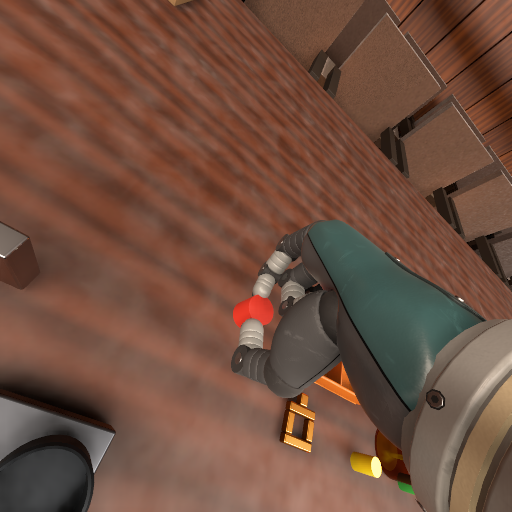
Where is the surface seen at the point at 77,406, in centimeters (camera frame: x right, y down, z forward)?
(-14.2, 11.9, 19.4)

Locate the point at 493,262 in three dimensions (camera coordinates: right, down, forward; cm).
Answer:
(169.0, 4.6, 173.8)

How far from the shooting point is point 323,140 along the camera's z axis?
64.8 centimetres

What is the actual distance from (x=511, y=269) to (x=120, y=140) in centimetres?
294.8

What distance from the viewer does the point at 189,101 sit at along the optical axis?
40.7 cm

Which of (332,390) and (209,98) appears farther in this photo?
(209,98)

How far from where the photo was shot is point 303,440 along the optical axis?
11.05 inches

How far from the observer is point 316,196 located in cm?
52.0

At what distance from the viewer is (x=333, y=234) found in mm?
118

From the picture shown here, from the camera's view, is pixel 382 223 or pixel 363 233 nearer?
pixel 363 233

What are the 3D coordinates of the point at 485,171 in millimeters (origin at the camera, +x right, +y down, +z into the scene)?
(1979, -729, 2106)

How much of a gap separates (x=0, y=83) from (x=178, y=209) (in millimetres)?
212

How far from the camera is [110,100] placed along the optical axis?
32.1cm

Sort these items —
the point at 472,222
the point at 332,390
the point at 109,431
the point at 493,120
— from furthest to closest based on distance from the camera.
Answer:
the point at 493,120
the point at 472,222
the point at 332,390
the point at 109,431

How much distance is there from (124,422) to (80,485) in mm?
51

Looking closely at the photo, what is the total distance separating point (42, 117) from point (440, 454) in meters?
0.392

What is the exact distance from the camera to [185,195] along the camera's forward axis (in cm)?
33.0

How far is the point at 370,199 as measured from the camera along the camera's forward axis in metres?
0.675

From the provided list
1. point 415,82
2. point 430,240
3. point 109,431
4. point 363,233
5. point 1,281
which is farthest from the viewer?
point 415,82

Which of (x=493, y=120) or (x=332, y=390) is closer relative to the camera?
(x=332, y=390)

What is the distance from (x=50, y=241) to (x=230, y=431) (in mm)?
254

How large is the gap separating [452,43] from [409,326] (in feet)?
8.695

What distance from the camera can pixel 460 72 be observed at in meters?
1.859
